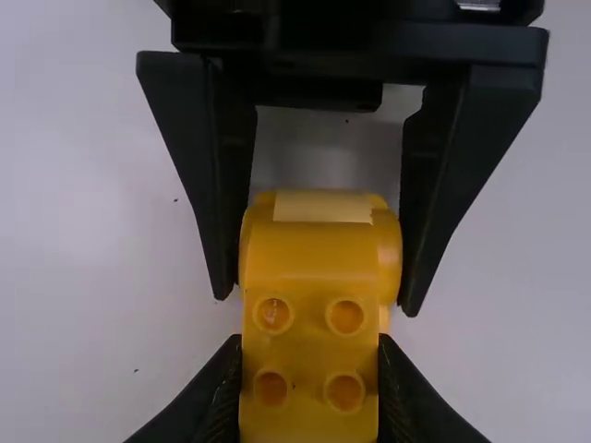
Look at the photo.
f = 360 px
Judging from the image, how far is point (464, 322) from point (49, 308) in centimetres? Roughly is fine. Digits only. 17
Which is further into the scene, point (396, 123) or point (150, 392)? point (396, 123)
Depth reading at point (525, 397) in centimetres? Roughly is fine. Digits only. 14
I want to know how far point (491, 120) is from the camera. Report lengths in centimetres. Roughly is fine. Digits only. 9
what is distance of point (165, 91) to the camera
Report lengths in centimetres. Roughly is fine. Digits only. 10
